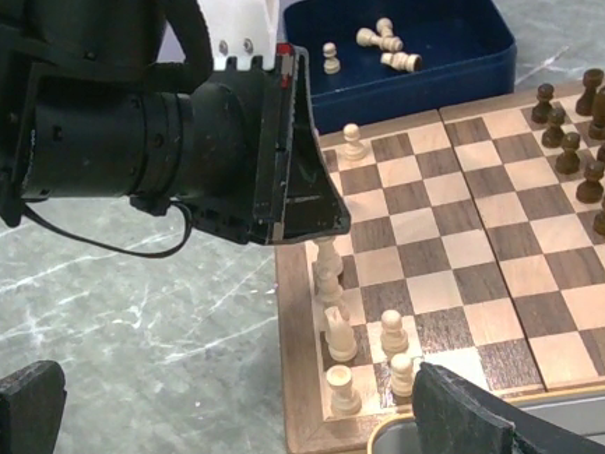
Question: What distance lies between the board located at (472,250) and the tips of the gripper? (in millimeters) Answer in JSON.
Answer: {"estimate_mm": 291}

